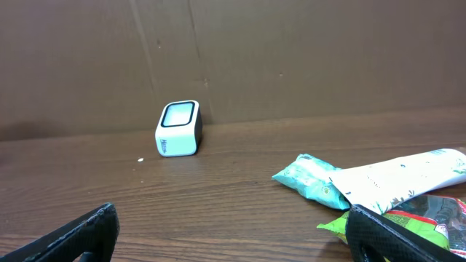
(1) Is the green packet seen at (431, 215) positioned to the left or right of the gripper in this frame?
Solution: right
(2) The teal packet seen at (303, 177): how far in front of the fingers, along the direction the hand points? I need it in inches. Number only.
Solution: 8.6
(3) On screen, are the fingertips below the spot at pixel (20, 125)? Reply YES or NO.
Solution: YES
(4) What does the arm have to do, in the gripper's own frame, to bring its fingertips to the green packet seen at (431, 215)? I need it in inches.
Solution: right by 8.6; down by 4.7; forward by 4.9
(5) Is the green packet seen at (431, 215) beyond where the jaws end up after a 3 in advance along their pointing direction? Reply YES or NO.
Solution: YES
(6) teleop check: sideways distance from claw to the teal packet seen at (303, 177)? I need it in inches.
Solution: right by 4.2
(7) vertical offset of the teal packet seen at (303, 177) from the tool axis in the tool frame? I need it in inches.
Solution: down by 5.4
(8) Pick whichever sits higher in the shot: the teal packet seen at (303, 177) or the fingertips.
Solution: the teal packet seen at (303, 177)
